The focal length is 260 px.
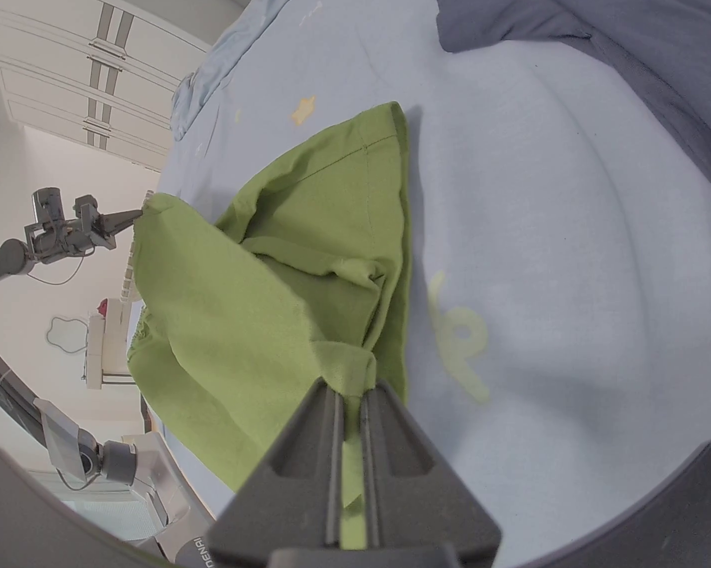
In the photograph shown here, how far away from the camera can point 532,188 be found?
84 millimetres

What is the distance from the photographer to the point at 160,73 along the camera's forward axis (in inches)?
35.27

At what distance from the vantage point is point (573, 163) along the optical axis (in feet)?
0.241

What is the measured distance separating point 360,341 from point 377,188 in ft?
0.240

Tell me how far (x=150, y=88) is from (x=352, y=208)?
1821 mm

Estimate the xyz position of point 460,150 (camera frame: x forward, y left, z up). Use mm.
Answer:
(105, -49, 60)

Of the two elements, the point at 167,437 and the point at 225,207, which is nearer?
the point at 225,207

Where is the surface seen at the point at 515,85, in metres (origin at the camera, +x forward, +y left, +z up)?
(0.087, -0.076, 0.089)

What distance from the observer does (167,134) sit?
140.0 cm

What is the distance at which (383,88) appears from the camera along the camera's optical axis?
141 mm

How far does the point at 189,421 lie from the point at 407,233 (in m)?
0.248

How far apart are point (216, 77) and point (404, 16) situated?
74.6 cm

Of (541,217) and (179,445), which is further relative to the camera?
(179,445)

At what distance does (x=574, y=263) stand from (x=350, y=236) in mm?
99

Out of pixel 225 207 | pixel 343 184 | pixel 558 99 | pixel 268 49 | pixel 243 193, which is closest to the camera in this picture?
pixel 558 99

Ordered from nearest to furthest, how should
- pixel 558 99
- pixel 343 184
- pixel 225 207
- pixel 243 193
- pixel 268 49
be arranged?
pixel 558 99 → pixel 343 184 → pixel 243 193 → pixel 225 207 → pixel 268 49

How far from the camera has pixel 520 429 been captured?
79mm

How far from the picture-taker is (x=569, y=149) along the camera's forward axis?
74 millimetres

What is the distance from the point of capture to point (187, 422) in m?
0.202

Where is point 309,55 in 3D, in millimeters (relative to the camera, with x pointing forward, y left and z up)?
(223, 52, 258)

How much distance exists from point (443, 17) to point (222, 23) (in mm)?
1565

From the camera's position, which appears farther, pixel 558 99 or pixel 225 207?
pixel 225 207

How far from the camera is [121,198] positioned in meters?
1.854
